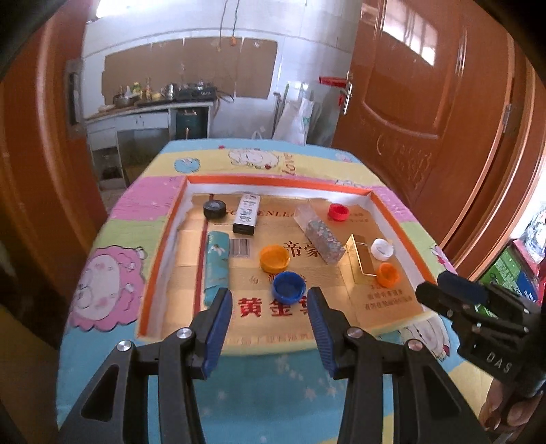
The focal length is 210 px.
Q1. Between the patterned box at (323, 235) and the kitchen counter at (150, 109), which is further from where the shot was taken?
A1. kitchen counter

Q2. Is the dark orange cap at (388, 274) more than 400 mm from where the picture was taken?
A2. No.

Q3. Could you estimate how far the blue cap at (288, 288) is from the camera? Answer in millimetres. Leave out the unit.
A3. 192

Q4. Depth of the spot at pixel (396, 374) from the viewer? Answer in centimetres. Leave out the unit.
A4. 6.1

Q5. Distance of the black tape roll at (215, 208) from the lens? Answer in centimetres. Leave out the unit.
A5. 25.3

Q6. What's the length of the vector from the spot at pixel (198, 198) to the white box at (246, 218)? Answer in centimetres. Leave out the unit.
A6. 9.3

